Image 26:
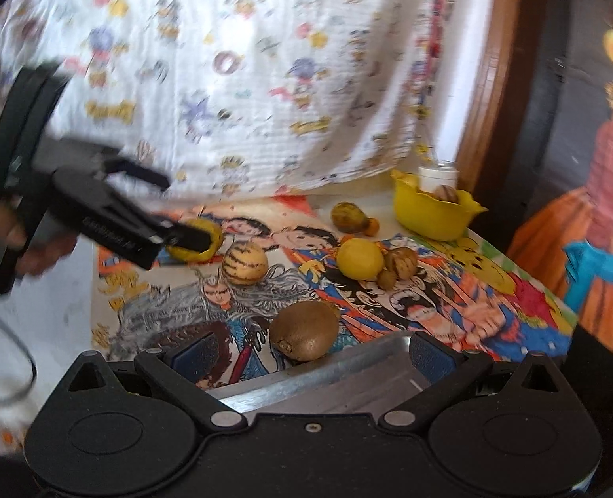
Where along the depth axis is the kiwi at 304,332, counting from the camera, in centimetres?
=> About 24.2 cm
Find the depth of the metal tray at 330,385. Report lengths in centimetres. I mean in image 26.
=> About 23.5 cm
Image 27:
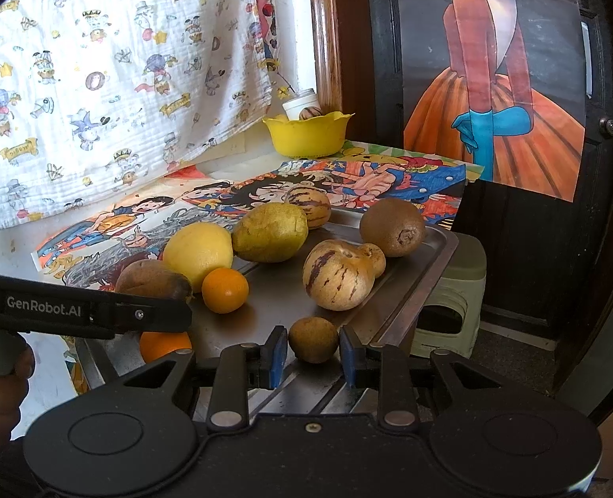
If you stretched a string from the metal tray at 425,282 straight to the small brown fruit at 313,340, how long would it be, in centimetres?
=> About 10.2 cm
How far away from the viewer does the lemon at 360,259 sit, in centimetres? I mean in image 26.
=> About 37.3 cm
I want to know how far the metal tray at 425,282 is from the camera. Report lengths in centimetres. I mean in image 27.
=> About 19.5 cm
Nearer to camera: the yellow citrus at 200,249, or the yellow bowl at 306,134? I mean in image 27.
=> The yellow citrus
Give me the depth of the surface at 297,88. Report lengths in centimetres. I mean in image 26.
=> About 40.4 cm
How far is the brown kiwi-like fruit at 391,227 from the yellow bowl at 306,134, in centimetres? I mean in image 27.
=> About 43.9 cm
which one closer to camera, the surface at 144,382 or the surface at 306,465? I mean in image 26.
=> The surface at 306,465
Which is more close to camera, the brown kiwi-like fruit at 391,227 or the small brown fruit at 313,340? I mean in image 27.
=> The small brown fruit
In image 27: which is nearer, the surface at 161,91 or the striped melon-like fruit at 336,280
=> The striped melon-like fruit at 336,280
